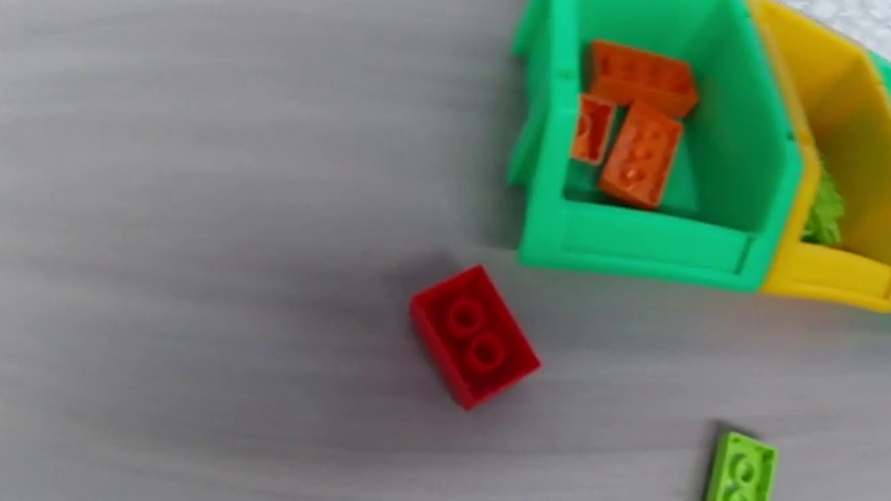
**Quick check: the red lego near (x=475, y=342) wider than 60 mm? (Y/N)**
N

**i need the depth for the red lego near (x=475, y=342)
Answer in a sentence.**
The camera depth at the red lego near (x=475, y=342) is 214 mm.

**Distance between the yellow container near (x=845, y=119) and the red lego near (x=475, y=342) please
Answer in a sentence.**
A straight line from the yellow container near (x=845, y=119) to the red lego near (x=475, y=342) would be 304 mm long.

